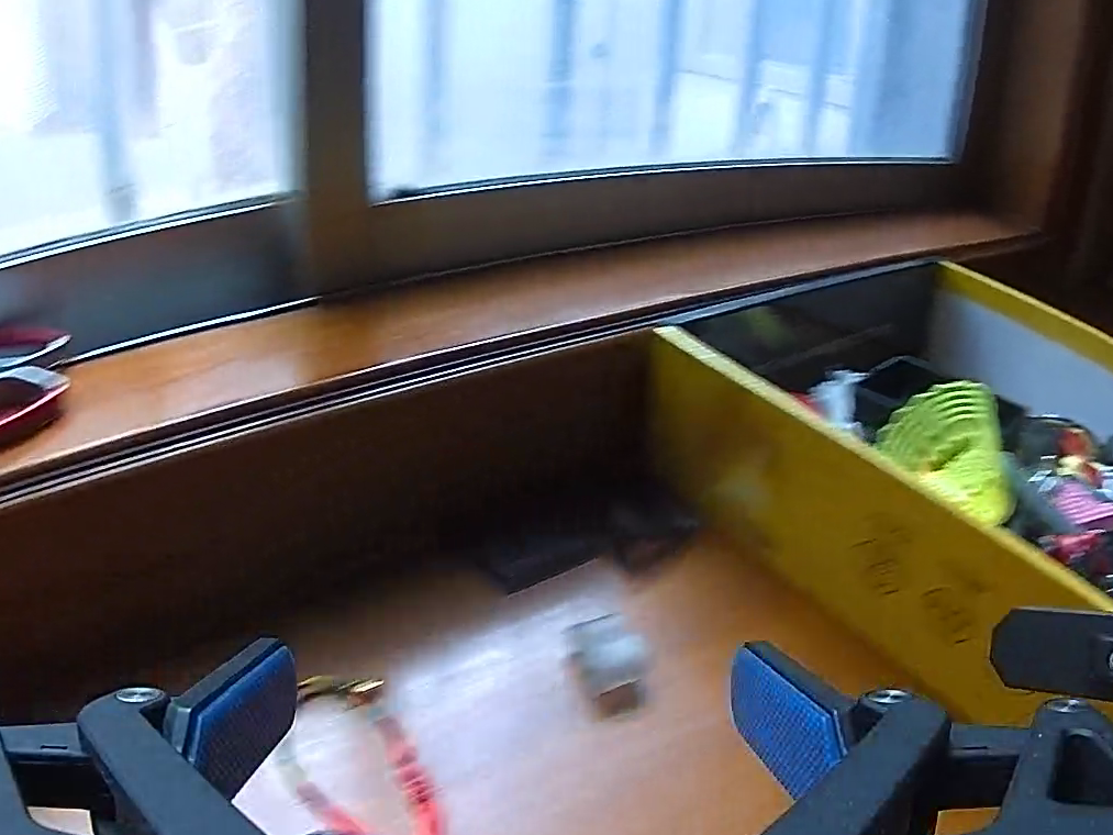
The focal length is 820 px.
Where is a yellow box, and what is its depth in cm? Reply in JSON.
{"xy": [836, 505], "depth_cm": 35.2}
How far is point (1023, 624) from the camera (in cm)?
23.1
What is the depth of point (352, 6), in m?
0.37
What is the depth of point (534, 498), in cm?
44.5
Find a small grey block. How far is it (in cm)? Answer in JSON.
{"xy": [605, 659], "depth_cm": 33.3}
